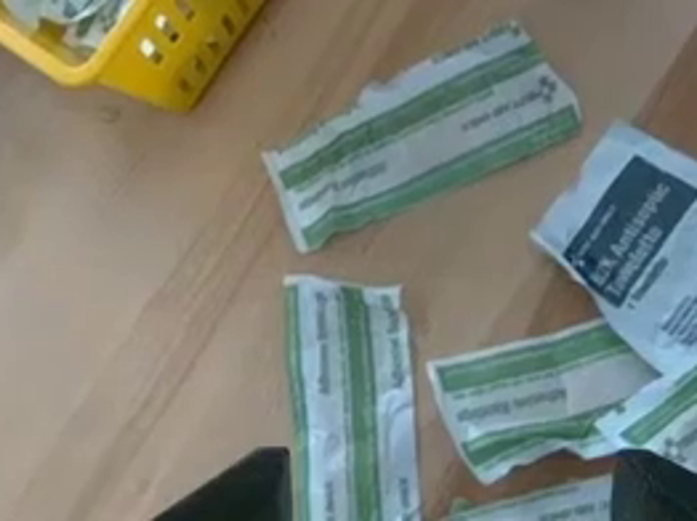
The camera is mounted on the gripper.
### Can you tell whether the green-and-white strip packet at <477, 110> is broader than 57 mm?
no

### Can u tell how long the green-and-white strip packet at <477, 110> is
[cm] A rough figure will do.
8 cm

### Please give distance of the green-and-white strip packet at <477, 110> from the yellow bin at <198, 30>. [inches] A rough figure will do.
3 in

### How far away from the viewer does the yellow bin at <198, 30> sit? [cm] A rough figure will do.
23 cm

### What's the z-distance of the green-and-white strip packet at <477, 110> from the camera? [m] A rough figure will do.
0.23 m

